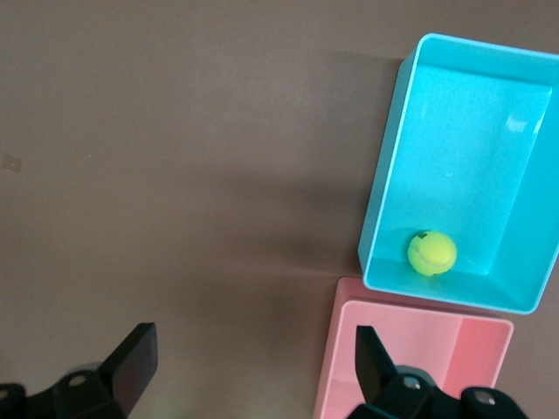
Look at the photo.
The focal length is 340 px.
Compute the depth of the yellow-green tennis ball in camera coordinates. around 0.486 metres
Looking at the gripper, is the yellow-green tennis ball off to its left or its right? right
